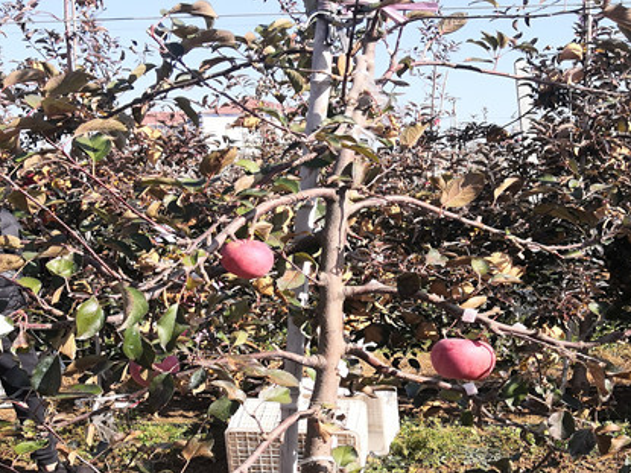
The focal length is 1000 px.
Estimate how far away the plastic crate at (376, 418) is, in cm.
463.7
